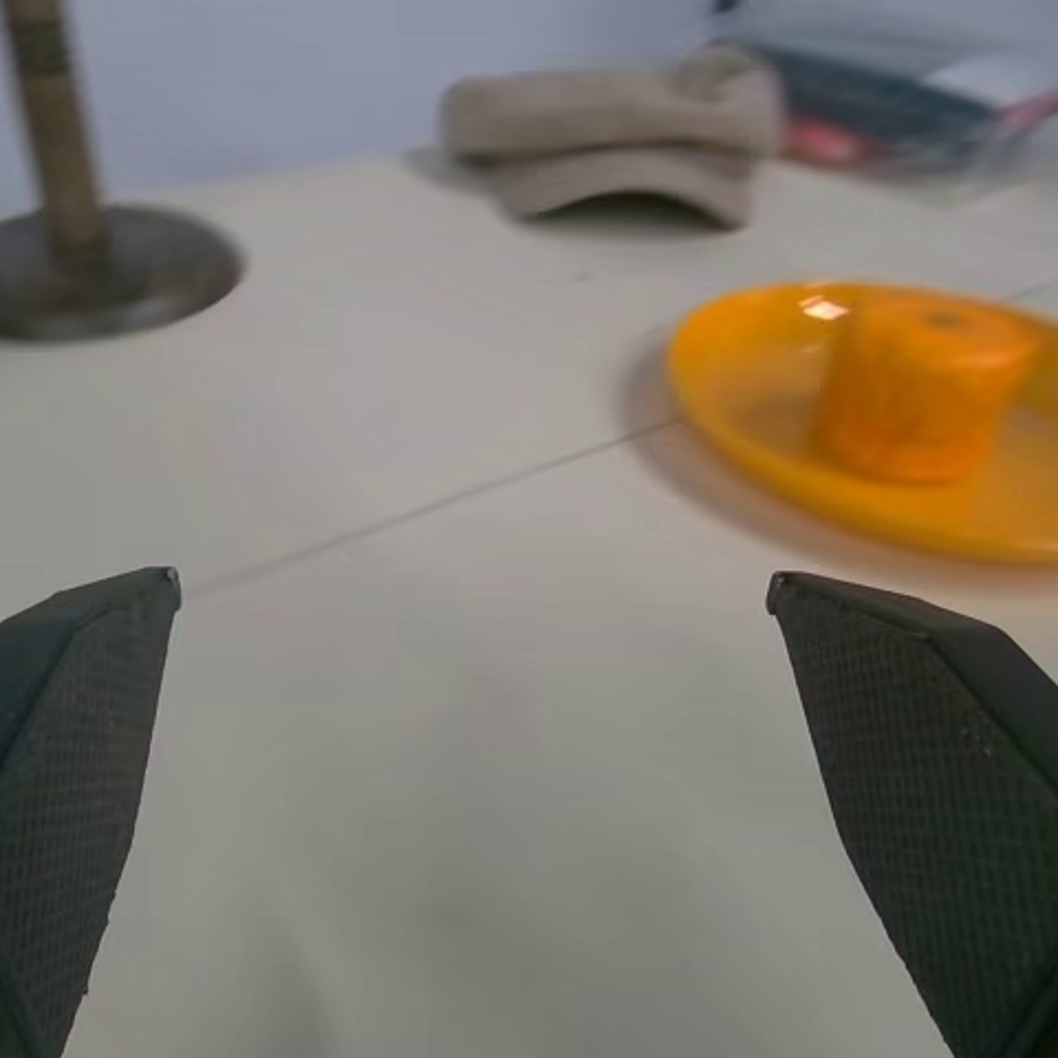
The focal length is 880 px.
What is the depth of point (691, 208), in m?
0.54
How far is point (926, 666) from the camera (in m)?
0.07
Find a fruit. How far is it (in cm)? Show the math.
Location: (922, 384)
Opposite edges: (896, 482), (947, 299)
Size in pixels = √((947 - 896)² + (482 - 299)²) = 190 px
True size ≈ 6.5 cm
Distance from the camera = focal length × true size / size in pixels = 880 × 6.5 / 190 = 30.1 cm
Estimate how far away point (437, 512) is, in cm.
29.4
